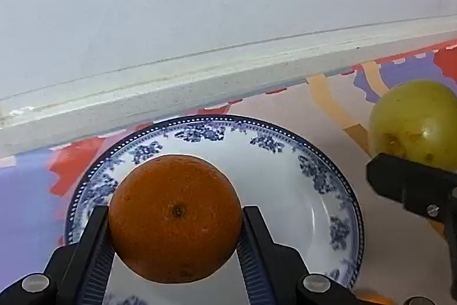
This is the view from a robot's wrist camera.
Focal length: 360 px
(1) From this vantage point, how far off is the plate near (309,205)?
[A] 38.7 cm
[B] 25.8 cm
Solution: [B] 25.8 cm
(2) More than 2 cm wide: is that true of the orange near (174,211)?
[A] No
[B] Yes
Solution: [B] Yes
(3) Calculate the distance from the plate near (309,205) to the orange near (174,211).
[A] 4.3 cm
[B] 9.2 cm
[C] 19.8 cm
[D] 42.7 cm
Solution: [C] 19.8 cm
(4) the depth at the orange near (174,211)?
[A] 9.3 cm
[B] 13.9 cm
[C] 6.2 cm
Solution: [A] 9.3 cm
